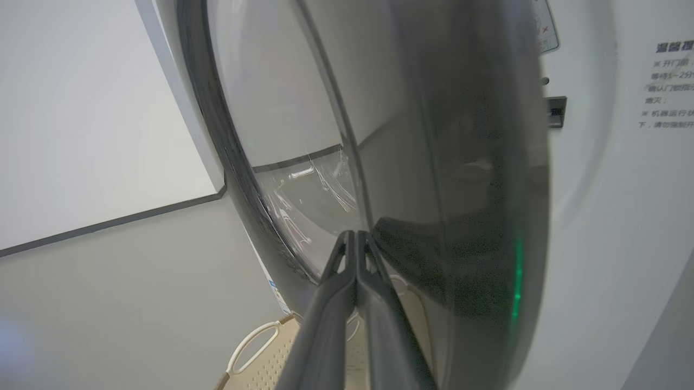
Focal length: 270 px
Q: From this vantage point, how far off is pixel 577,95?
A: 16.3 centimetres
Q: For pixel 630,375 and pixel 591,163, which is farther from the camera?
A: pixel 630,375
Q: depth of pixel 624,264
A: 17.7 centimetres
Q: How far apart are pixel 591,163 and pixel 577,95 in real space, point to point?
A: 4.5 centimetres
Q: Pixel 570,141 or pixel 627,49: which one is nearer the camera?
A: pixel 627,49
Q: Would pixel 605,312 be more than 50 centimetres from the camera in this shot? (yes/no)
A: no
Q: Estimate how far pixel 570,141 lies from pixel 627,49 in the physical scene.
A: 6.0 centimetres
